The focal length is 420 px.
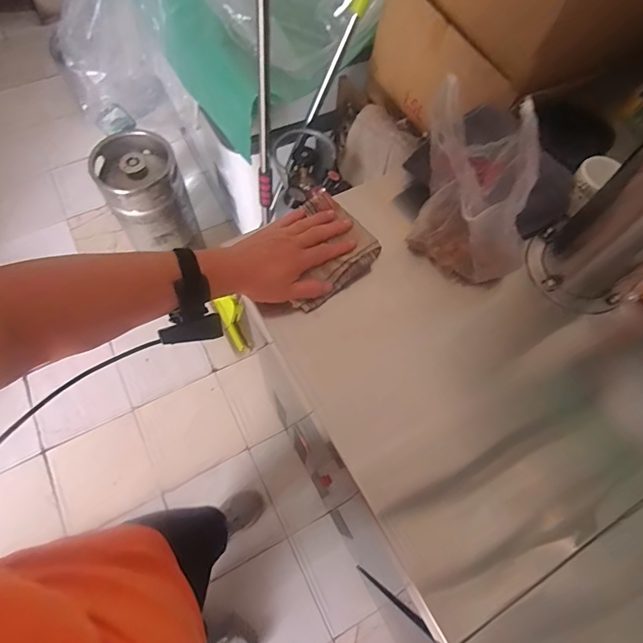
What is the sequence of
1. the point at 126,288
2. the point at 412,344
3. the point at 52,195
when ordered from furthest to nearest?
1. the point at 52,195
2. the point at 412,344
3. the point at 126,288

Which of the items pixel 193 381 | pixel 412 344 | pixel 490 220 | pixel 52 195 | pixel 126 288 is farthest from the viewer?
pixel 52 195

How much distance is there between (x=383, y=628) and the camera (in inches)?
45.53

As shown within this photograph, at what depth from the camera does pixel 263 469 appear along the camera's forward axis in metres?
1.320

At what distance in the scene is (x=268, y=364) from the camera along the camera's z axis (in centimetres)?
145.4

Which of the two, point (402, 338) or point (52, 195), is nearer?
point (402, 338)

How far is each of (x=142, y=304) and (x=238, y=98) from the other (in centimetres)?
96.4

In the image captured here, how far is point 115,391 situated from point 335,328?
0.743m

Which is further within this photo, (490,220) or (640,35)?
(640,35)

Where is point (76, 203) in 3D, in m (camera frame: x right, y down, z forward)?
(-1.049, -0.506, 1.819)

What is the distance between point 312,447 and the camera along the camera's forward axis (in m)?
1.353

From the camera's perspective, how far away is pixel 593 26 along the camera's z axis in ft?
2.068

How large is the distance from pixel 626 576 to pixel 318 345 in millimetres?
964

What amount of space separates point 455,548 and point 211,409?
832 mm

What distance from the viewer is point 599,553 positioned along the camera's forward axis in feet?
2.267

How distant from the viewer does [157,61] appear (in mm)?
1369

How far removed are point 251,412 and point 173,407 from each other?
256 mm

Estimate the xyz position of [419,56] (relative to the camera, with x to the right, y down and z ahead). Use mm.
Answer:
(197, -532, 849)

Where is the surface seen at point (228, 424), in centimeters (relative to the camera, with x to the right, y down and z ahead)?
(-30.7, 34.1, 139.7)

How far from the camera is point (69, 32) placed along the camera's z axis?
42.80 inches

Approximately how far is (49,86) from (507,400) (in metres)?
2.169

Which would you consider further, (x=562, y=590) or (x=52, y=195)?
(x=52, y=195)

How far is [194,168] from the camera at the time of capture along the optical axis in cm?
178.8
